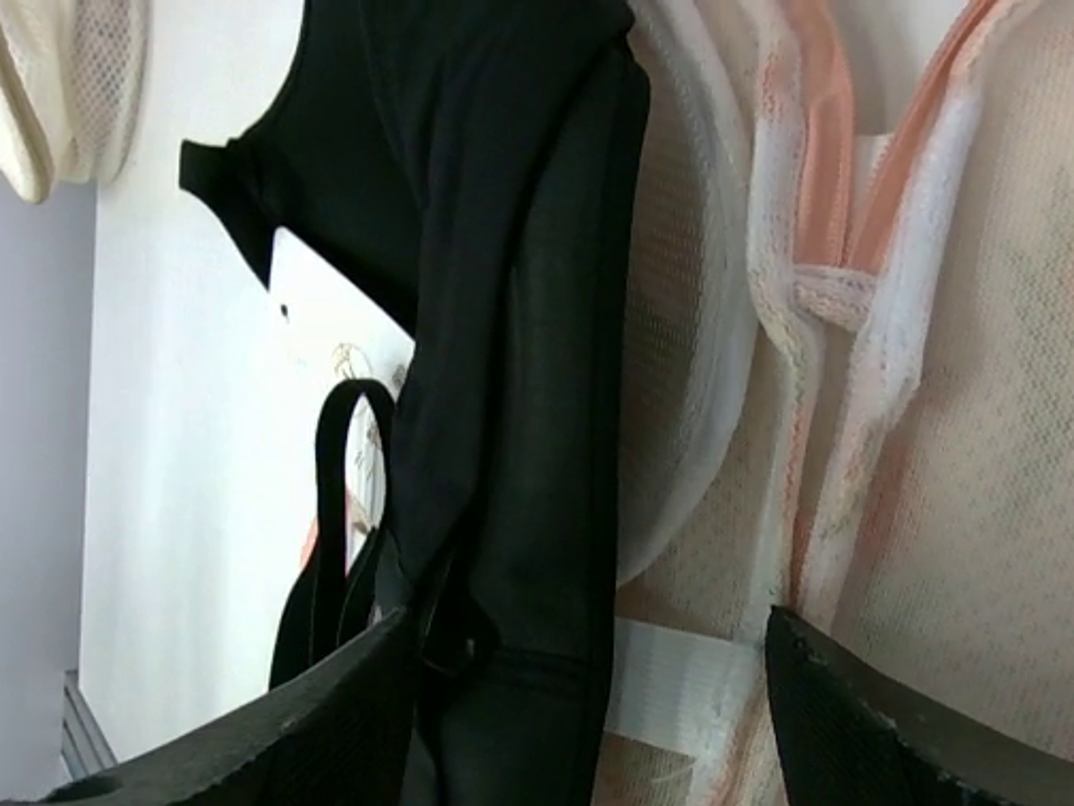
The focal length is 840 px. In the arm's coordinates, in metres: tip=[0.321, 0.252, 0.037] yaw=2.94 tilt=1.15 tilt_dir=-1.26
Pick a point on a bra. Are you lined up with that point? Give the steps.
Bra: at (518, 320)
Spot straight below the gripper: (590, 630)
Gap right in the picture: about 0.002 m
Gap up in the picture: about 0.052 m
Picture right, in the arm's axes = (cos(yaw), sin(yaw)) = (cos(2.94), sin(2.94)) = (-0.980, 0.200)
Picture up, in the arm's axes = (-sin(yaw), cos(yaw)) = (-0.200, -0.980)
Move = gap right * picture right + gap up * picture up = 0.002 * (-0.980, 0.200) + 0.052 * (-0.200, -0.980) = (-0.012, -0.051) m
New position = tip + move = (0.321, 0.252) + (-0.012, -0.051) = (0.309, 0.201) m
Distance to move = sqrt((-0.012)^2 + (-0.051)^2) = 0.052 m
Lined up (within 0.02 m)? 0.052 >= 0.02, so no
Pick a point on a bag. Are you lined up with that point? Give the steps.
Bag: at (1034, 320)
Spot straight below the gripper: (590, 630)
Gap right in the picture: about 0.067 m
Gap up in the picture: about 0.046 m
Picture right, in the arm's axes = (cos(yaw), sin(yaw)) = (cos(2.94), sin(2.94)) = (-0.980, 0.200)
Picture up, in the arm's axes = (-sin(yaw), cos(yaw)) = (-0.200, -0.980)
Move = gap right * picture right + gap up * picture up = 0.067 * (-0.980, 0.200) + 0.046 * (-0.200, -0.980) = (-0.075, -0.032) m
New position = tip + move = (0.321, 0.252) + (-0.075, -0.032) = (0.246, 0.220) m
Distance to move = sqrt((-0.075)^2 + (-0.032)^2) = 0.082 m
Lined up (within 0.02 m)? 0.082 >= 0.02, so no
